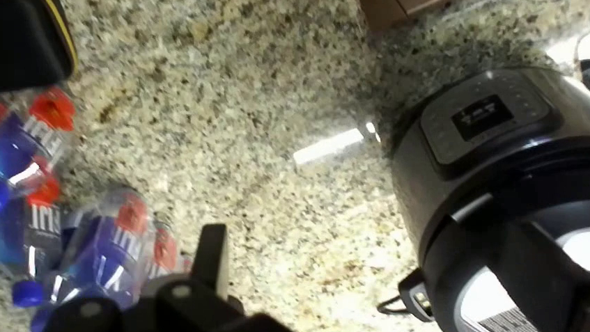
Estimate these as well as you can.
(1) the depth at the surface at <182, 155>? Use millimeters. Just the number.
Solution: 619
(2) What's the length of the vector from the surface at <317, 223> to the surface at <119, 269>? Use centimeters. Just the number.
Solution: 26.6
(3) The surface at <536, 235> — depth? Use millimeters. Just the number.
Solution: 148
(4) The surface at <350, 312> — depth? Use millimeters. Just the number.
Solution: 794
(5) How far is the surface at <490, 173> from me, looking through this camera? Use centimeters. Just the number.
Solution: 42.7
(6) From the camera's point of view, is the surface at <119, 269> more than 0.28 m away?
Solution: Yep.
